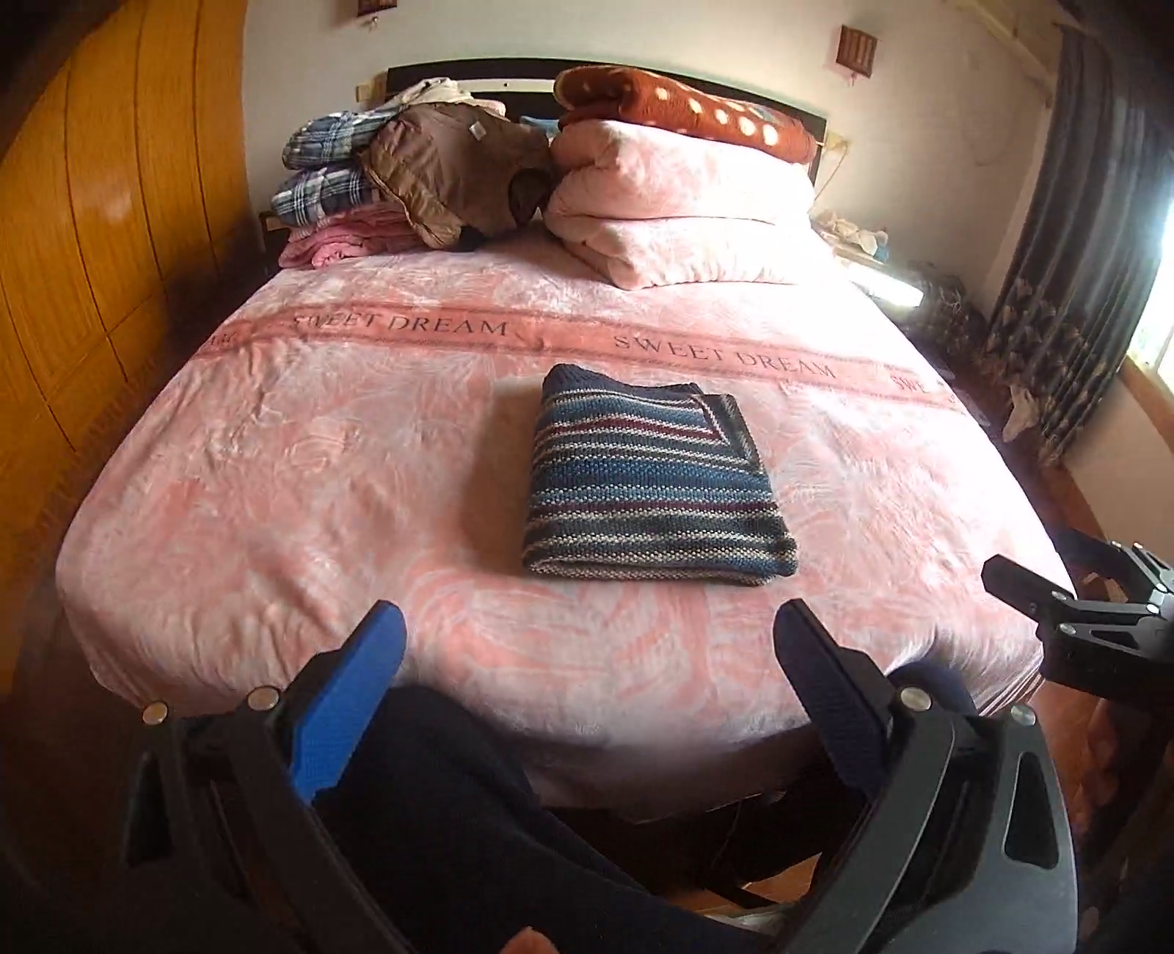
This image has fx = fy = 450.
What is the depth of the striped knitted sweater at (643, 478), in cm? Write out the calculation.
Actual size ~ 24.3 cm
Endpoints: (532, 468), (773, 490)
Size in the image = sqrt((773 - 532)**2 + (490 - 468)**2) = 242 px
Depth = focal length * actual size / size in the image = 450 * 24.3 / 242 = 45.2 cm
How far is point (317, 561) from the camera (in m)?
0.375
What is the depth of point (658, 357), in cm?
69.0
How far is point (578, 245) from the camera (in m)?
0.917
